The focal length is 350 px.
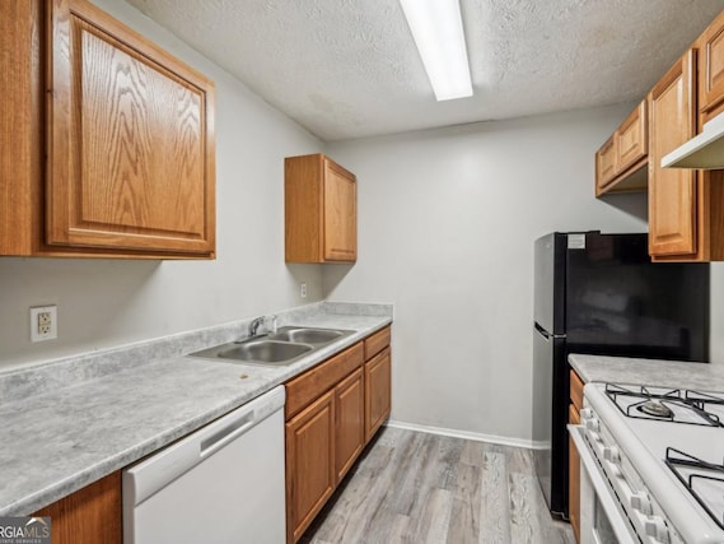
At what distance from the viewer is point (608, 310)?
1.76m

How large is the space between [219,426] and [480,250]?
2171 mm

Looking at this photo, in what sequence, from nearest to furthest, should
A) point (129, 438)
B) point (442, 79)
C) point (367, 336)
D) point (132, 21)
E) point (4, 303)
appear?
point (129, 438)
point (4, 303)
point (132, 21)
point (442, 79)
point (367, 336)

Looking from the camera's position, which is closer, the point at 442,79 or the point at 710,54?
the point at 710,54

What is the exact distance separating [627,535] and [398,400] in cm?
216

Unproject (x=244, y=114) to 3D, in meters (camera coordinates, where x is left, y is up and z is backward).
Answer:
(0.73, 0.99, -2.20)

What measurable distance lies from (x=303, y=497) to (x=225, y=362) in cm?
72

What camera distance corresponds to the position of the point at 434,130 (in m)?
2.79

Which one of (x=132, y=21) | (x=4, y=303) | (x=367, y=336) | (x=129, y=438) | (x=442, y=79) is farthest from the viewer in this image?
(x=367, y=336)

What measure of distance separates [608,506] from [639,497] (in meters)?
0.18

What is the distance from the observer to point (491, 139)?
262 cm

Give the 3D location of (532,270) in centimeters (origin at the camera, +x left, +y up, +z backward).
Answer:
(-128, 1, -254)

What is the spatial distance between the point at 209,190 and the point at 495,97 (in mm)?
1903

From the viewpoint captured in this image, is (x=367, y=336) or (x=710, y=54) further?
(x=367, y=336)

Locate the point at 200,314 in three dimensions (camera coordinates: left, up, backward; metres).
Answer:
(0.87, -0.23, -1.91)

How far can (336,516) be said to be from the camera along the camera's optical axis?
188 centimetres

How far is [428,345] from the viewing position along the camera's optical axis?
2820 mm

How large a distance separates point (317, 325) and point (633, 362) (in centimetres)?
192

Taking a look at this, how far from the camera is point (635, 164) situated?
174 centimetres

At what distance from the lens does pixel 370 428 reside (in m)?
2.46

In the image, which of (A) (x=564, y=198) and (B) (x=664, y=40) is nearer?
(B) (x=664, y=40)

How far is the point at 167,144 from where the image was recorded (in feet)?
4.29

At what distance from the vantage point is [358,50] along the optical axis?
181 centimetres
